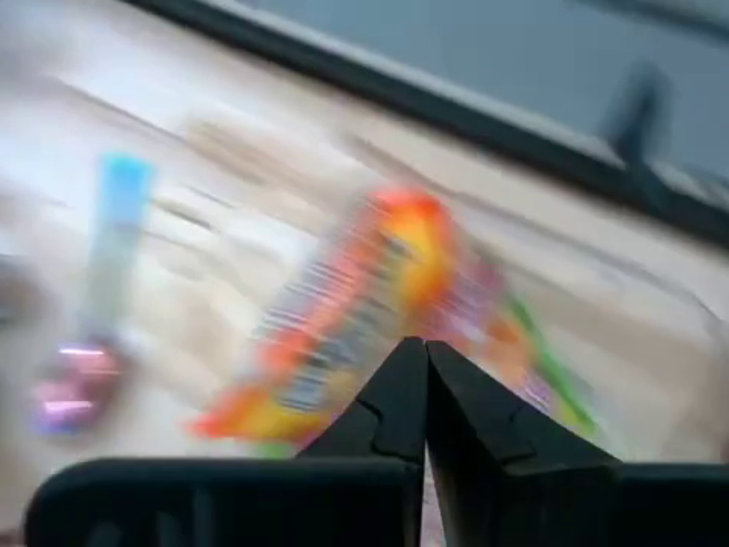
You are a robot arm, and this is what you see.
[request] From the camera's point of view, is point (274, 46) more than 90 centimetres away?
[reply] no
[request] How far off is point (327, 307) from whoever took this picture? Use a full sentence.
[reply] The depth of point (327, 307) is 21.4 centimetres.
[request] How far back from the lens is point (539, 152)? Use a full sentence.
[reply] Point (539, 152) sits 33.9 centimetres from the camera.
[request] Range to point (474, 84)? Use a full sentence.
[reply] In camera coordinates, point (474, 84) has a depth of 39.5 centimetres.
